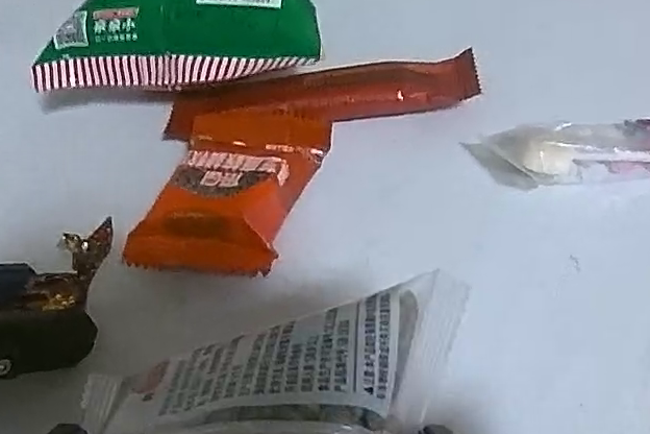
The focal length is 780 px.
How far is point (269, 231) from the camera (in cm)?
24.6
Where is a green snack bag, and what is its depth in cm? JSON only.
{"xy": [204, 2], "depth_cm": 27.6}
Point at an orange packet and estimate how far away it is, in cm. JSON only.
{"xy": [216, 219], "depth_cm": 24.1}
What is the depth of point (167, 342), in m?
0.24
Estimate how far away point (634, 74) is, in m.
0.28
